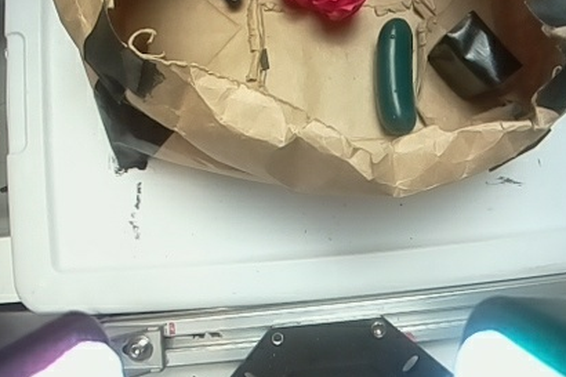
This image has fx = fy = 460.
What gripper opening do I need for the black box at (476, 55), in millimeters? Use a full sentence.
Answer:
To fit around the black box at (476, 55), the fingers should spread 40 mm.
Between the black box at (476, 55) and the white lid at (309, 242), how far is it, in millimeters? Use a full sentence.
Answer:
The 3D distance between the white lid at (309, 242) and the black box at (476, 55) comes to 147 mm.
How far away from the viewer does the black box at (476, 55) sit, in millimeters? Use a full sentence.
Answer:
The depth of the black box at (476, 55) is 249 mm.
